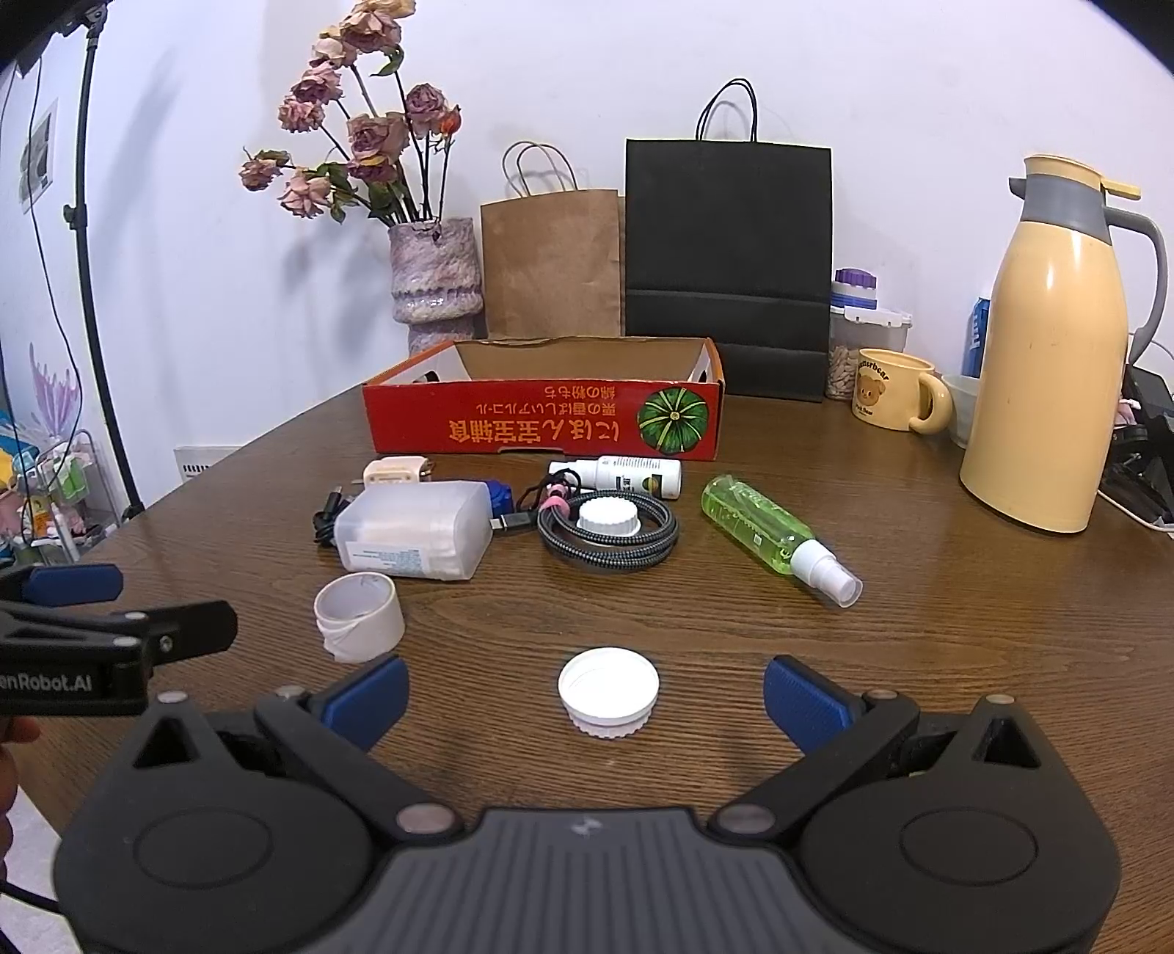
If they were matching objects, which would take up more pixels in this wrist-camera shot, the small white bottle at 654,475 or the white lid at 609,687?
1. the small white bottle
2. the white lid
2
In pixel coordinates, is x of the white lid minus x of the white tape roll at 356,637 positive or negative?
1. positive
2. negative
1
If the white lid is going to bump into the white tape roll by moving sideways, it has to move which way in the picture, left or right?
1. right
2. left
2
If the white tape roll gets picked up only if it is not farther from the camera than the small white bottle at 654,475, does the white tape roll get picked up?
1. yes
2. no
1
